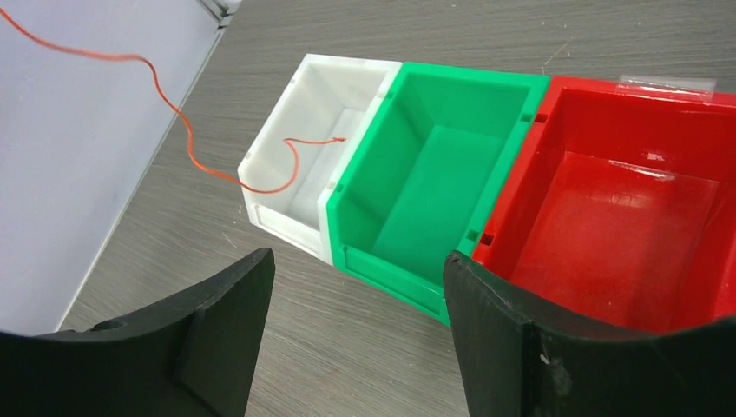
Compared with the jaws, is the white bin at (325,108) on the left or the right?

Left

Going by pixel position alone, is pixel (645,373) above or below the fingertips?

Below

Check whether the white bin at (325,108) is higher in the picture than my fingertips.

Yes

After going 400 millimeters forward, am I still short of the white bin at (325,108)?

No

